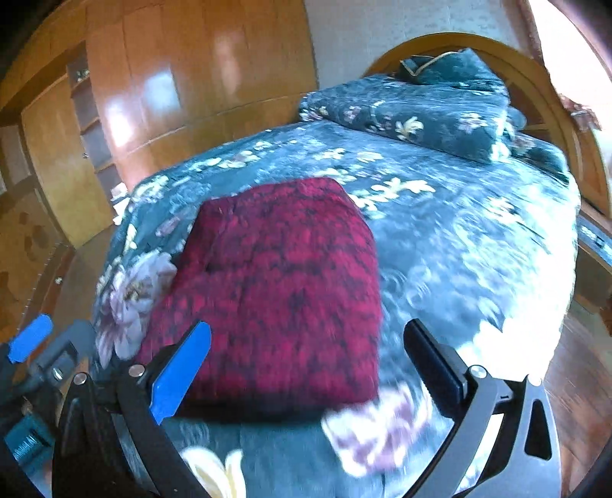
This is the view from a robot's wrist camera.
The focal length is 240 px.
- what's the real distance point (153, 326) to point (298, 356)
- 0.121 meters
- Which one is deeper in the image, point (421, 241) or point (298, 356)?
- point (421, 241)
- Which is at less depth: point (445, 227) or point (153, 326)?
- point (153, 326)
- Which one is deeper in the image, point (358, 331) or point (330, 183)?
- point (330, 183)
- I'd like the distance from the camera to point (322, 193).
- 0.284 meters
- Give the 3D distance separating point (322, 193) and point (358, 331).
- 0.175 meters
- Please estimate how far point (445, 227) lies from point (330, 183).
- 0.228 meters
